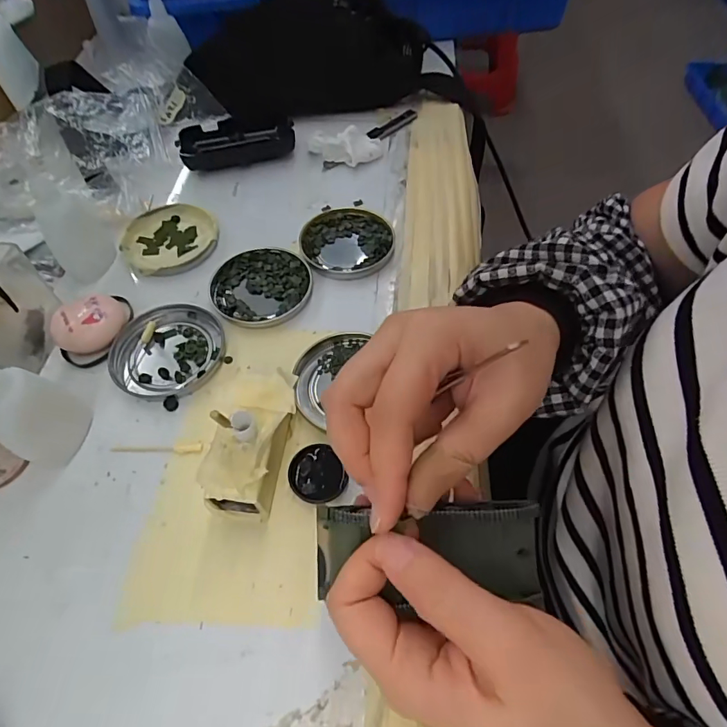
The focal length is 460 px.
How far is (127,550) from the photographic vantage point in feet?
0.86

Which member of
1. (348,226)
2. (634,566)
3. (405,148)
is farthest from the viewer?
(405,148)

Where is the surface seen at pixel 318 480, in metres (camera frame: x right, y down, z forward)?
(-0.028, 0.072, 0.283)

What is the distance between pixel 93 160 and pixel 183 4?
0.22 m

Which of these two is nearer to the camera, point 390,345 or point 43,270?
point 390,345

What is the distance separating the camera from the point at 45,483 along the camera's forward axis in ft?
0.94

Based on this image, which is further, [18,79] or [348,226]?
[18,79]

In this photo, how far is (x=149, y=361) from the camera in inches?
13.19

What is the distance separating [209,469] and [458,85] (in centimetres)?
50.8

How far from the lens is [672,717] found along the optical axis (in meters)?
0.20

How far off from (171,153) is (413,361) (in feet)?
1.33

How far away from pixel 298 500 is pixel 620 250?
275mm

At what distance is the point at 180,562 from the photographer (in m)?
0.26

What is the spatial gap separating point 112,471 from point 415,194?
0.34 meters

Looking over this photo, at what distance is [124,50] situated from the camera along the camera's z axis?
63.4cm

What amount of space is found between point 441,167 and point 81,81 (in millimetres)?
405

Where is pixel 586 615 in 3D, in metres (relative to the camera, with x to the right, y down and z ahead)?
(0.141, 0.159, 0.292)

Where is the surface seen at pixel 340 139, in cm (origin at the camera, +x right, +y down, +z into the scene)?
(-2.3, -21.9, 45.0)

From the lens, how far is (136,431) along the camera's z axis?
1.000 feet

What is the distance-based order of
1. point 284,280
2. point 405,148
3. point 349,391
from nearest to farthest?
1. point 349,391
2. point 284,280
3. point 405,148

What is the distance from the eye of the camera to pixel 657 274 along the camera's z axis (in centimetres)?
31.9

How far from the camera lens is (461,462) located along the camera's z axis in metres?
0.19
